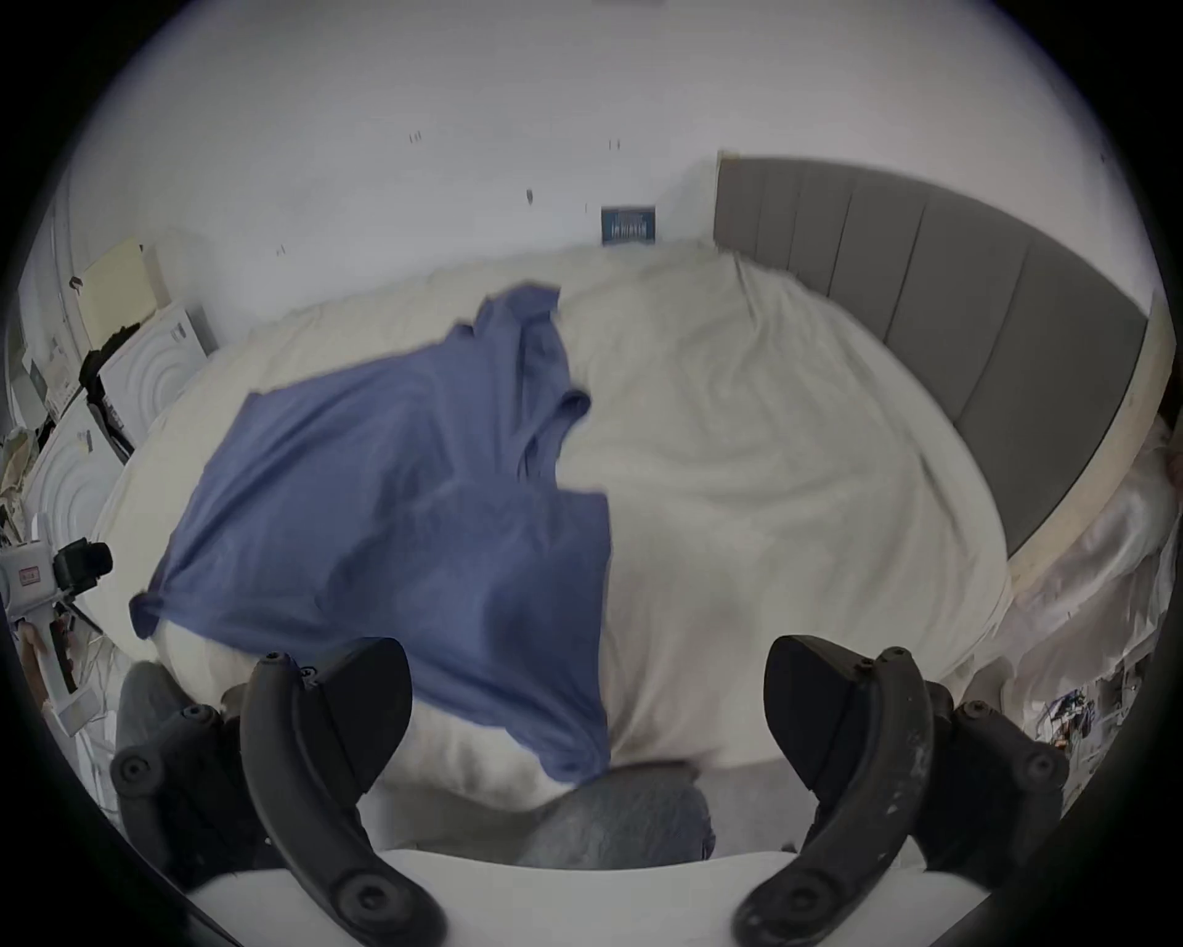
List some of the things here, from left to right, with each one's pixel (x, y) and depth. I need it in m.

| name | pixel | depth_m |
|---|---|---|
| blue t-shirt | [414, 498] | 0.283 |
| small blue box | [619, 225] | 0.950 |

